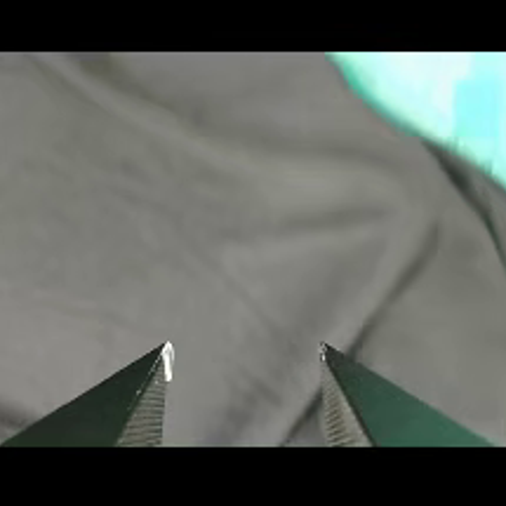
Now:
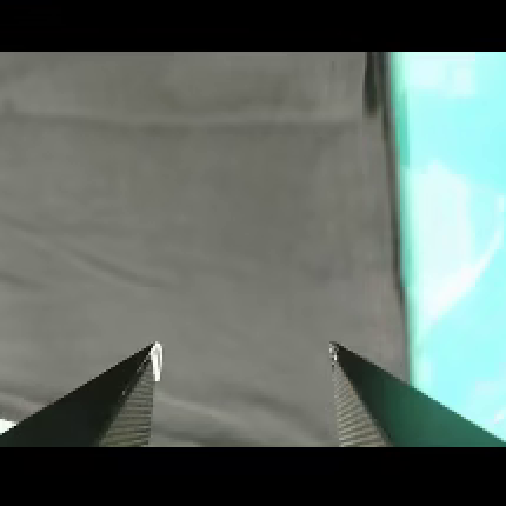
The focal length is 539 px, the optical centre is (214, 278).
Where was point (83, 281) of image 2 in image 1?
[205, 349]
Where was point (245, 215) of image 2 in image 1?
[417, 353]
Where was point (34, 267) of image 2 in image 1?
[154, 318]
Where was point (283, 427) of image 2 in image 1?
out of view
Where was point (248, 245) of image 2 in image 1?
[405, 378]
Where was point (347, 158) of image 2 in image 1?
out of view
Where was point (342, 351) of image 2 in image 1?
on the gripper
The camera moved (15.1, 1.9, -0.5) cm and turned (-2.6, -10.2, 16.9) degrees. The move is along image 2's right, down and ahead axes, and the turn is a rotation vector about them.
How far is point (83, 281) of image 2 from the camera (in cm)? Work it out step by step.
Match in image 1: (205, 349)
Lens distortion: small
Corrected for the turn = (205, 349) rotated by (2.6, 10.2, -16.9) degrees = (318, 311)
Shift in x = 318 - 83 = 235 px
Pixels from centre = 318 - 214 = 104 px
Depth = (focal length · move right - pixels from centre · move ahead) / shift = (539 · 15.1 - 104 · (-0.5)) / 235 = (8138.9 - (-52)) / 235 = 8190.9 / 235 = 34.9 cm
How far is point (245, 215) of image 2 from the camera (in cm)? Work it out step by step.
Match in image 1: (417, 353)
Lens distortion: small
Corrected for the turn = (417, 353) rotated by (2.6, 10.2, -16.9) degrees = (545, 252)
Shift in x = 545 - 245 = 300 px
Pixels from centre = 545 - 214 = 331 px
Depth = (focal length · move right - pixels from centre · move ahead) / shift = (539 · 15.1 - 331 · (-0.5)) / 300 = (8138.9 - (-165.5)) / 300 = 8304.4 / 300 = 27.7 cm
